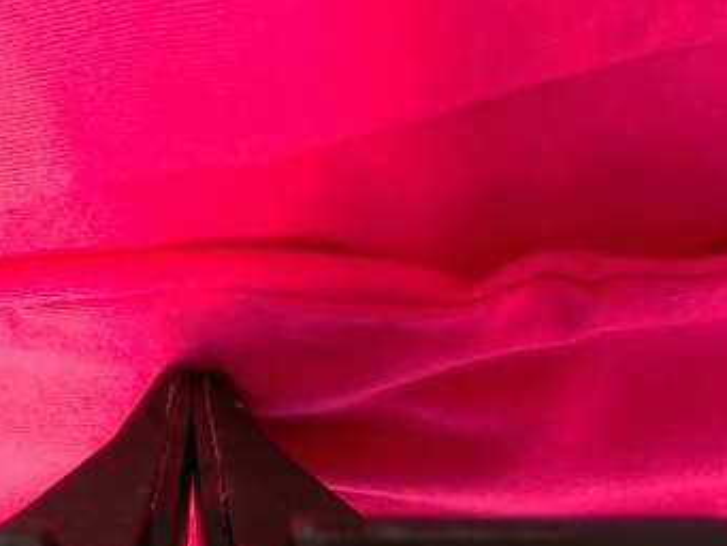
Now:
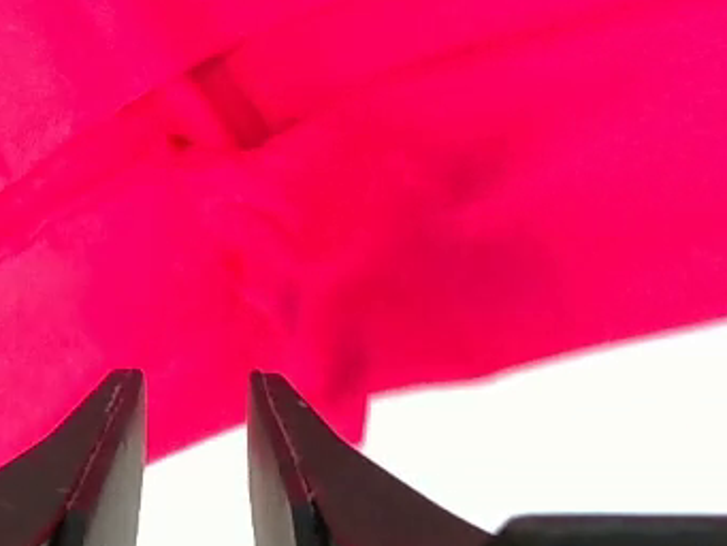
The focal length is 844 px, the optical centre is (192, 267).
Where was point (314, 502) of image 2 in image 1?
on the gripper
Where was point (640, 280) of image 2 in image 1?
out of view
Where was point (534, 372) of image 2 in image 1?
out of view
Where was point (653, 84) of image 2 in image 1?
out of view
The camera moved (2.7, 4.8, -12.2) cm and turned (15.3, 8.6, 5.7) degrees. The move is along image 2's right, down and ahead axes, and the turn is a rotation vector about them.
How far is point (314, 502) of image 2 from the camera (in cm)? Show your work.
Match in image 1: it moves with the camera, so can't triangulate
Depth by eye ≈ 8.4 cm
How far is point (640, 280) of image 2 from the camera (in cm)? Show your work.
Match in image 1: out of view, so can't triangulate
Depth by eye ≈ 22.6 cm
